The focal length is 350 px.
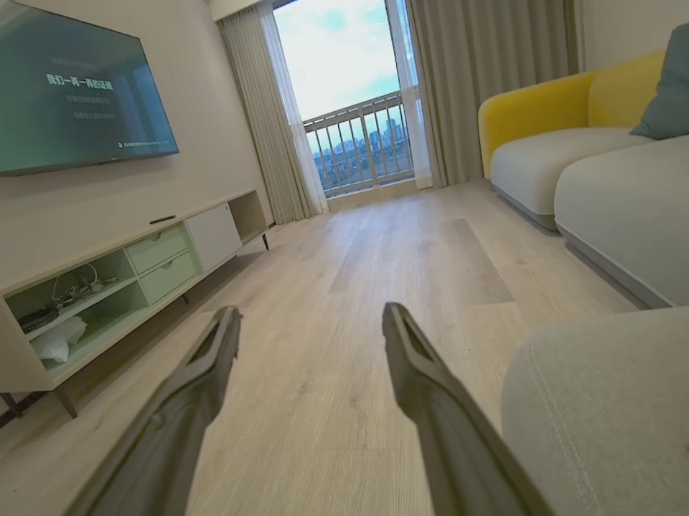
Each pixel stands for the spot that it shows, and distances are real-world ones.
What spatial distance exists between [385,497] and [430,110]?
3.226 metres

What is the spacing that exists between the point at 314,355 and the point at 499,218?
1438mm

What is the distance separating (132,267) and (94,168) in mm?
669

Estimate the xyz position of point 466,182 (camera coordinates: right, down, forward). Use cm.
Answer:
(109.5, -68.3, 335.2)

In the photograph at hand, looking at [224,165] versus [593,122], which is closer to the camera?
[593,122]

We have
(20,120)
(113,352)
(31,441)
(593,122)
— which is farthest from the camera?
(593,122)

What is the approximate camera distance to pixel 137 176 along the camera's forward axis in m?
1.948

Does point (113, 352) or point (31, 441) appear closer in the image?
point (31, 441)

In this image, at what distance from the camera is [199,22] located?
2931mm

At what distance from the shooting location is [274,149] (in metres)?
3.564

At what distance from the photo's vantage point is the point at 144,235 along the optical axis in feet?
4.881

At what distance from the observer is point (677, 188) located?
84.6cm

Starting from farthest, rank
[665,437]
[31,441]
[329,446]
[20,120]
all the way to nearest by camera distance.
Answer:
[20,120] → [31,441] → [329,446] → [665,437]

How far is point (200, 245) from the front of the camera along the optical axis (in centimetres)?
187.2

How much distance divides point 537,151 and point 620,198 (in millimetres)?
841

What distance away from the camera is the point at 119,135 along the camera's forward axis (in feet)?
5.787

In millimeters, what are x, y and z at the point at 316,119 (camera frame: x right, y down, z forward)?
(-278, -1402, 3597)

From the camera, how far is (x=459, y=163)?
3.385 meters

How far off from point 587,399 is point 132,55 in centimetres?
254.9

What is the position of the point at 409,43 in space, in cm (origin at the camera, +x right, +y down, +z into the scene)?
(57.7, -191.2, 321.8)

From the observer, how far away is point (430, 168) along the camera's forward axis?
137.16 inches

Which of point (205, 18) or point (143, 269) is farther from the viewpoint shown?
point (205, 18)

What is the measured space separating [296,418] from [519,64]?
3333mm
